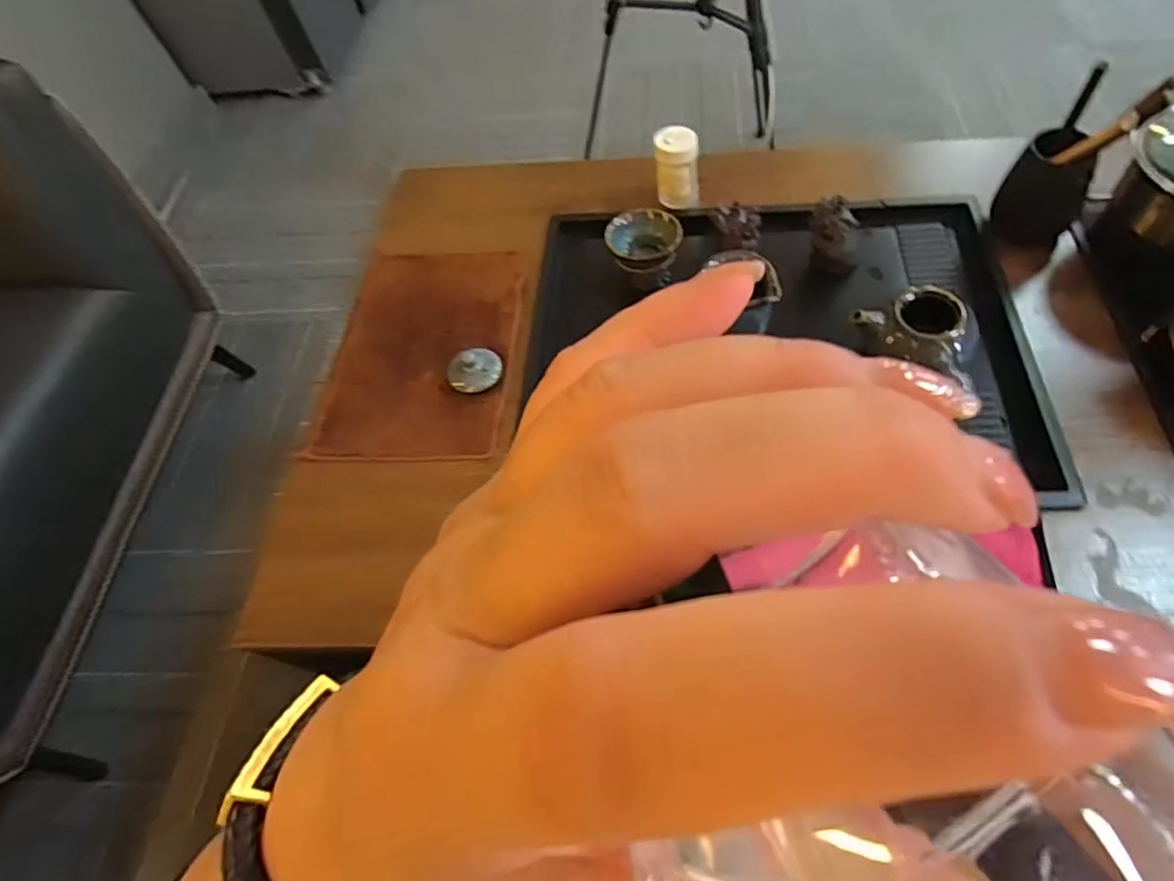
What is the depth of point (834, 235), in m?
0.604
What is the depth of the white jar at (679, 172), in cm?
68.1
